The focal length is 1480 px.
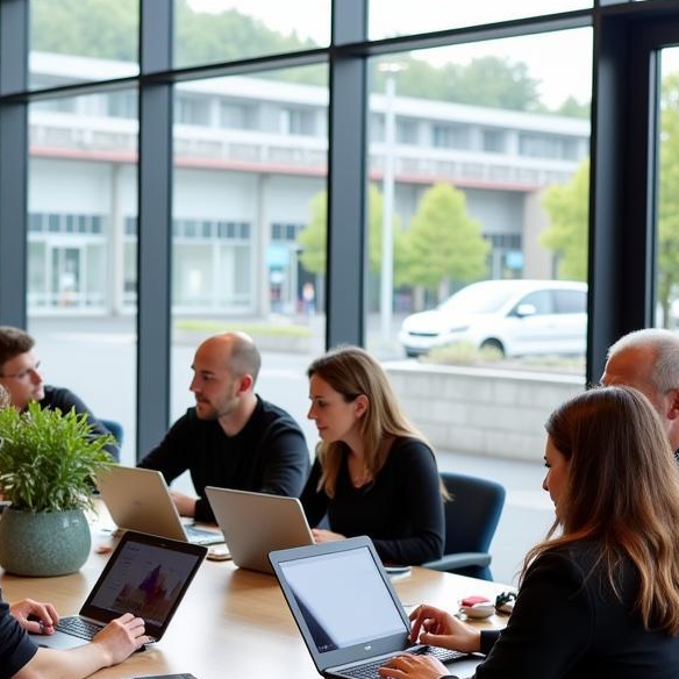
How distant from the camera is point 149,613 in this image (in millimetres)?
3122

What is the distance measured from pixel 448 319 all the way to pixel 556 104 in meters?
0.99

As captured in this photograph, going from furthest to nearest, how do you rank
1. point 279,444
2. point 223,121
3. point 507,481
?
point 223,121
point 507,481
point 279,444

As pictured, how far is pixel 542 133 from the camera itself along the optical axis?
529 cm

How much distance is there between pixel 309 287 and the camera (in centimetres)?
628

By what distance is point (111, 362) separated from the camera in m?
7.47

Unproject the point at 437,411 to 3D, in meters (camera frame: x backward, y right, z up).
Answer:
(-5.86, 0.39, -0.28)

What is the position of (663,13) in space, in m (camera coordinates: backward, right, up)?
(-4.70, 0.99, 1.00)

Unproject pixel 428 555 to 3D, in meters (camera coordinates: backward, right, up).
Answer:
(-4.13, 0.25, -0.60)

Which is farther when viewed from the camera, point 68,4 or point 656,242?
point 68,4

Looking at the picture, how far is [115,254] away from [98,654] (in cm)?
472

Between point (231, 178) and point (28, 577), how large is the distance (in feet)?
11.1

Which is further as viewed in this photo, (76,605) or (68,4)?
(68,4)

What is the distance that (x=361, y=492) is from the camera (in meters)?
4.29

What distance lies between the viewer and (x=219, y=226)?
687 cm

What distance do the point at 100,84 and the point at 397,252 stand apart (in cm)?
172

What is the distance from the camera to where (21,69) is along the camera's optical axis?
7.17 metres

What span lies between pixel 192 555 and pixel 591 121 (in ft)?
7.66

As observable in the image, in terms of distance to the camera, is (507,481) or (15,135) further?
(15,135)

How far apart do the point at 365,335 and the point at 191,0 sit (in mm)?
1709

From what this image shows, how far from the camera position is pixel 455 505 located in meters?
4.64

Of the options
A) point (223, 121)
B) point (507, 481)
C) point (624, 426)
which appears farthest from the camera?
point (223, 121)

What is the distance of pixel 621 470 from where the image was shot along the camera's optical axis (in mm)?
2498
